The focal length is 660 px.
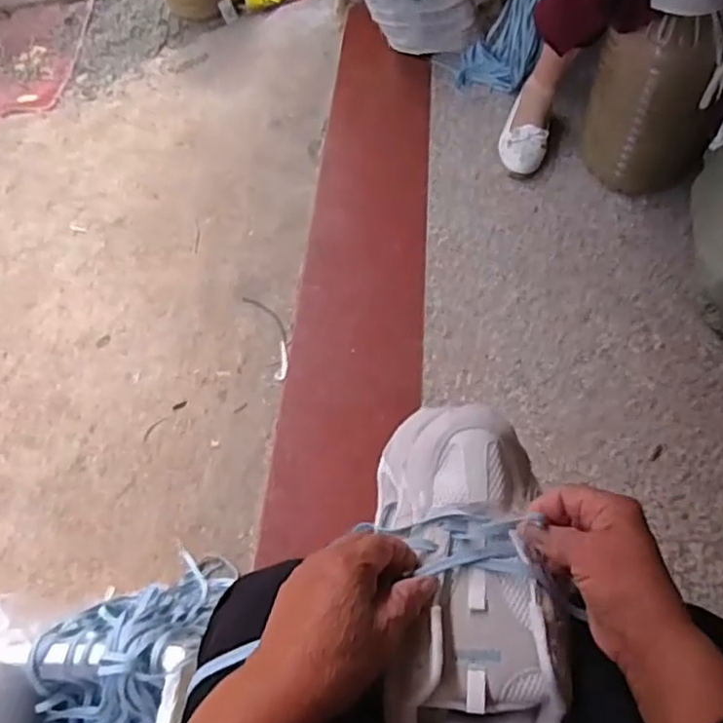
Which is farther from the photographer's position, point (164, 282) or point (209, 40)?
point (209, 40)

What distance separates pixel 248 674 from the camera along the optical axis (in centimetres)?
35.4

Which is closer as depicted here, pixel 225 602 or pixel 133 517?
pixel 225 602

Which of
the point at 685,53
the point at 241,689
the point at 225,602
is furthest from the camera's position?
the point at 685,53

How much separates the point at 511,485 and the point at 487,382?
55.6cm

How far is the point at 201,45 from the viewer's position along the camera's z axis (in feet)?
5.495

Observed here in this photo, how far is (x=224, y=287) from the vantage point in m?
1.194

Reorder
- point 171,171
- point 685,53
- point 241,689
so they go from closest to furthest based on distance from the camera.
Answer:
point 241,689 → point 685,53 → point 171,171

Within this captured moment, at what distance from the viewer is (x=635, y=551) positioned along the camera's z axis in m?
0.365

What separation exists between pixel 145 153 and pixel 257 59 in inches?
14.35

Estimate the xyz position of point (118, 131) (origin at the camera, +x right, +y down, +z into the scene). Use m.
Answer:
(-0.530, -0.506, 1.479)

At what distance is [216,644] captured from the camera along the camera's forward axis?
1.524ft

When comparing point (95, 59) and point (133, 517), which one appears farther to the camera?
point (95, 59)

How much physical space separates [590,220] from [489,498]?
87.7 centimetres

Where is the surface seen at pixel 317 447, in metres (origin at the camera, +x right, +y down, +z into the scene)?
(-0.063, 0.126, 0.980)

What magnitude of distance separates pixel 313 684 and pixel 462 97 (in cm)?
127.2

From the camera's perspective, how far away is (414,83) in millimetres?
1400

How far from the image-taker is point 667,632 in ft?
1.112

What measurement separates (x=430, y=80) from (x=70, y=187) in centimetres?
77.9

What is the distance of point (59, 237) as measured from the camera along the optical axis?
4.355ft

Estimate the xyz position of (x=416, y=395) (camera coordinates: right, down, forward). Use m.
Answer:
(0.086, 0.051, 1.010)

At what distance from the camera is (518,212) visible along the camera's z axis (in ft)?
3.922

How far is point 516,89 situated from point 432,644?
1239mm
